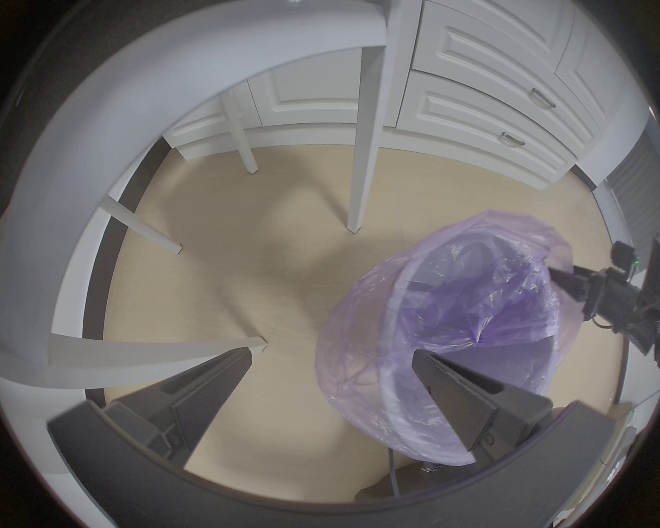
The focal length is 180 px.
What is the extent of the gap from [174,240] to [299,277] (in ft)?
1.376

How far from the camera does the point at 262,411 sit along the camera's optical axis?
29.1cm

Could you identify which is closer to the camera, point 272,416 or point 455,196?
point 272,416

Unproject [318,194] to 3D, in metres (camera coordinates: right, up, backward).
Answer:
(-0.029, 0.185, -0.453)

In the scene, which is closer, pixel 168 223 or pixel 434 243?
pixel 434 243

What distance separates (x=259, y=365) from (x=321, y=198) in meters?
0.422

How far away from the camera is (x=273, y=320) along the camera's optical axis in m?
0.354

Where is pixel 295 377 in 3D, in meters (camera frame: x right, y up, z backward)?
(-0.068, -0.227, -0.316)

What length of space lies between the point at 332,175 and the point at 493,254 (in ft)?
1.435

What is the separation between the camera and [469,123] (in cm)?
34.8

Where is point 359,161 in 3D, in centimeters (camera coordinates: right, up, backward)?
(4.2, 14.3, -22.5)

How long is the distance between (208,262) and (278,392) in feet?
1.153

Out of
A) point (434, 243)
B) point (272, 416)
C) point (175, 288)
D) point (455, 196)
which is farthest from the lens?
point (455, 196)

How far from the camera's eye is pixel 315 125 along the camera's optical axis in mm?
454

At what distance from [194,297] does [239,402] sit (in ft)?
0.886

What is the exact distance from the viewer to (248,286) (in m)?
0.379

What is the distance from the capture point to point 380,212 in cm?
43.1

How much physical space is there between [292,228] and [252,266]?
0.436 feet

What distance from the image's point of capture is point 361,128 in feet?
0.582

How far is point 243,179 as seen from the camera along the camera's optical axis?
48.5 cm

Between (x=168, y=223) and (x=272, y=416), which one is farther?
(x=168, y=223)

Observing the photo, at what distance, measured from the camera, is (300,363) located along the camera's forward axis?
32.5 centimetres

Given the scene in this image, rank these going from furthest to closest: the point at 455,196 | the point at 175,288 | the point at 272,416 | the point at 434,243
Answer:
1. the point at 455,196
2. the point at 175,288
3. the point at 272,416
4. the point at 434,243
